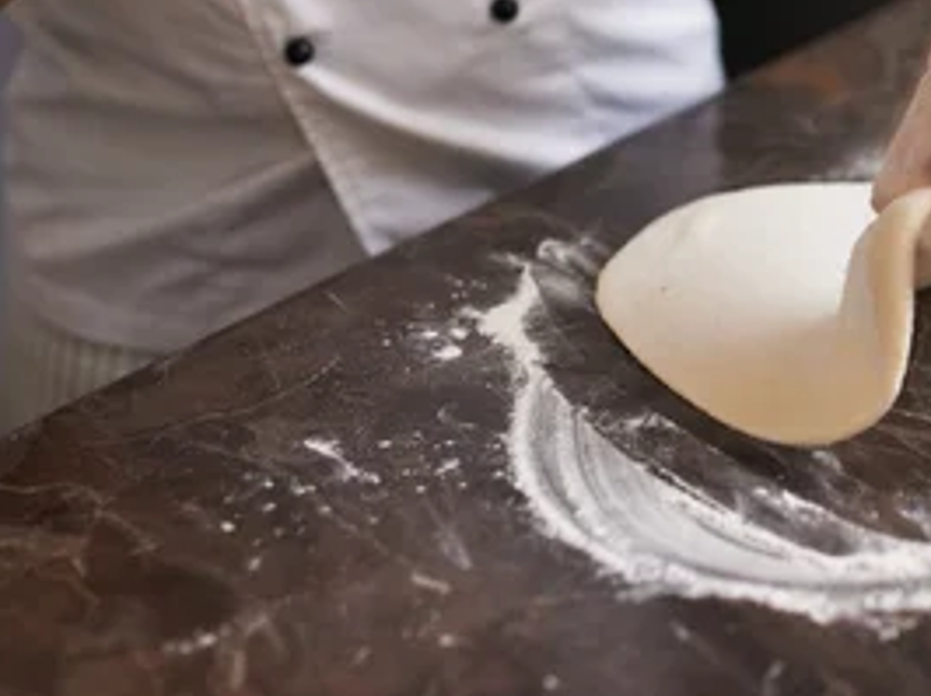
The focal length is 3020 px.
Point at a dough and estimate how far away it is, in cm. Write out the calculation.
Location: (775, 306)
Endpoints: (600, 306), (911, 309)
Size in the image = √((911 - 600)² + (309 - 306)²) = 311 px
Real size ≈ 13.8 cm
Distance = focal length · real size / size in the image = 3020 · 13.8 / 311 = 134.0 cm
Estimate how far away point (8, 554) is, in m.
1.209
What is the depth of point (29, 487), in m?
1.252
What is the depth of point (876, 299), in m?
1.275
